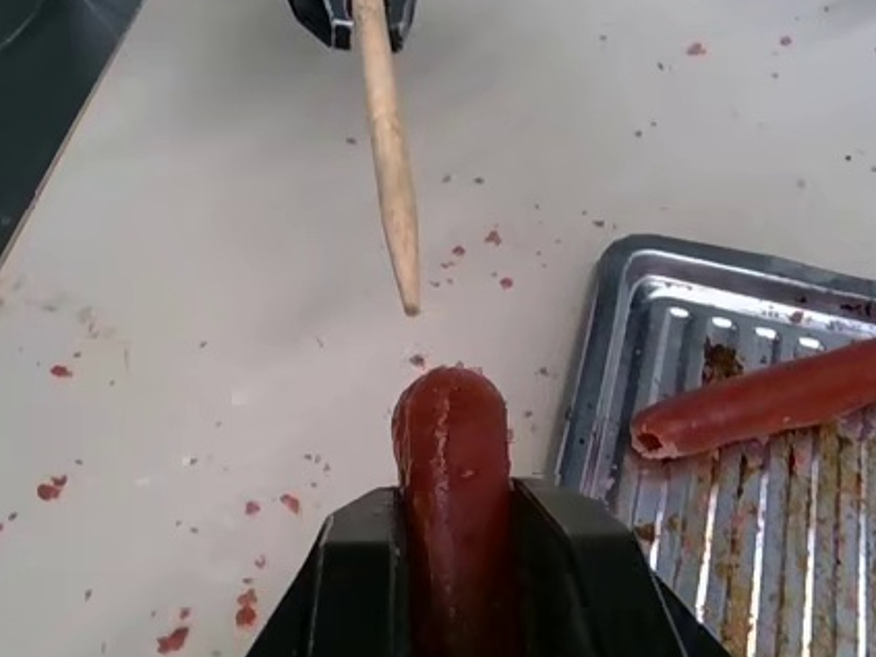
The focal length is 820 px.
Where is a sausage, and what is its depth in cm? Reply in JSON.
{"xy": [808, 390], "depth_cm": 20.8}
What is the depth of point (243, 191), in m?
0.258
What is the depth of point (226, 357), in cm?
22.7
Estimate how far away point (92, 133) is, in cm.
27.0
